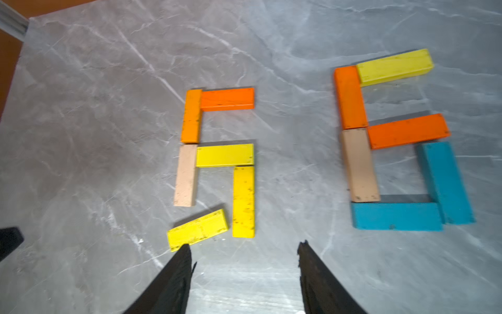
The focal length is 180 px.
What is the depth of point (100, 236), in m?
0.298
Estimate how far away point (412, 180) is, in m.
0.228
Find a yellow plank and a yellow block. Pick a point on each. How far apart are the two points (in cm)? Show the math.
Yellow plank: pixel (243, 220), depth: about 24.6 cm
Yellow block: pixel (408, 64), depth: about 24.8 cm
Difference across the image: about 31.0 cm
Depth difference = 24.8 - 24.6 = 0.2 cm
Distance = sqrt(difference across the image^2 + depth difference^2) = sqrt(31.0^2 + 0.2^2) = 31.0 cm
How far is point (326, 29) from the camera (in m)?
0.300
